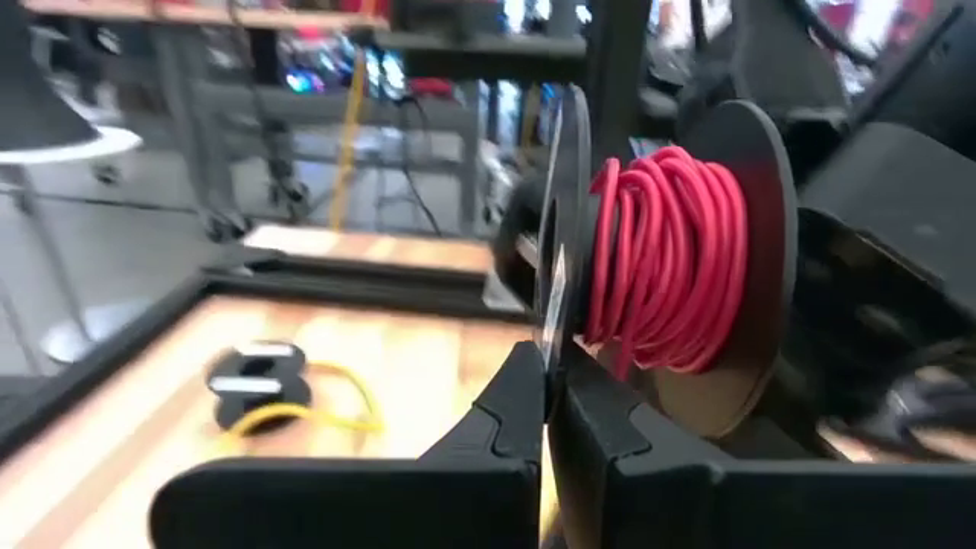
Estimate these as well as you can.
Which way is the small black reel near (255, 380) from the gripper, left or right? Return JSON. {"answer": "left"}
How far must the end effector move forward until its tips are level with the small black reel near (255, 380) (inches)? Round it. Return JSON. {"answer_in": 8}
